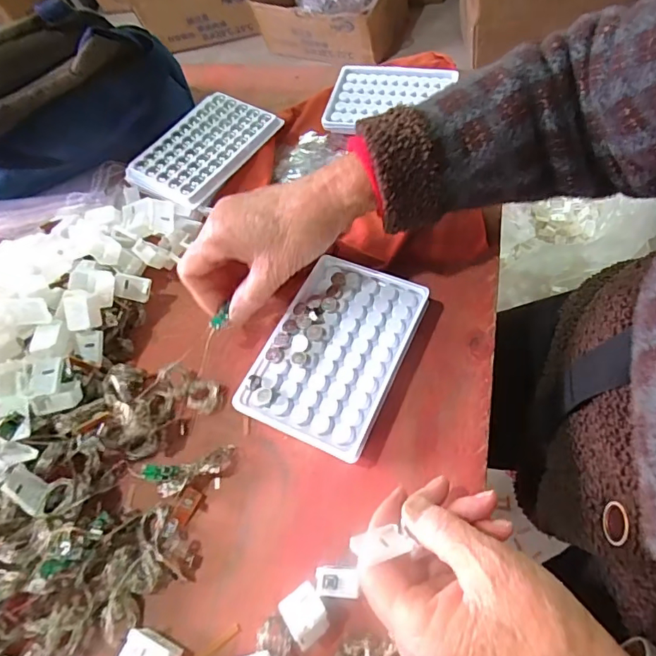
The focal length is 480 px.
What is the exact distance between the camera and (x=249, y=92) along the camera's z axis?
0.543 meters

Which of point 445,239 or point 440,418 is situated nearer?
point 440,418

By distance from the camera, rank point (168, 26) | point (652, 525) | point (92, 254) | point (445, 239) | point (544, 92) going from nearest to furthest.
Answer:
point (652, 525), point (544, 92), point (445, 239), point (92, 254), point (168, 26)

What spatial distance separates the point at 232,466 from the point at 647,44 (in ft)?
1.223

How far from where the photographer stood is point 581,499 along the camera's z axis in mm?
328

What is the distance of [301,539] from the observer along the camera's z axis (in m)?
0.336

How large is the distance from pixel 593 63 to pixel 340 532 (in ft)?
1.126

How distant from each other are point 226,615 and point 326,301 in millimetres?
196

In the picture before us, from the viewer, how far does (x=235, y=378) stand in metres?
0.389

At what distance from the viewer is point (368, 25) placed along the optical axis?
3.703ft

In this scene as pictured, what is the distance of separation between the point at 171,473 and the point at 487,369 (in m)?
0.220

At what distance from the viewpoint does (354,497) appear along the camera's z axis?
0.336m

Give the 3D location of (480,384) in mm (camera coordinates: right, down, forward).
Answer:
(111, 39, 342)

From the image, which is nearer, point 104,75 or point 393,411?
point 393,411

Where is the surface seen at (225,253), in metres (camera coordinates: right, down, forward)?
(-0.066, -0.054, 0.337)

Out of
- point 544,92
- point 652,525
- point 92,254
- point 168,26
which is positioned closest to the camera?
point 652,525

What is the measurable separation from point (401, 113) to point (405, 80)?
8.04 inches

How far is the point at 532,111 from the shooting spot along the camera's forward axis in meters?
0.287

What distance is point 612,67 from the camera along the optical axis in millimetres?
245

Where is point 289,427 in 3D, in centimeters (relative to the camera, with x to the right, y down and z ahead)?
(-2.1, 6.1, 34.2)

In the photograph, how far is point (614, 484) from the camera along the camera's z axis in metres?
0.300

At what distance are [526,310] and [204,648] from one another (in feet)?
1.224

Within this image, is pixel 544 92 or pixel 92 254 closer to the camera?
pixel 544 92
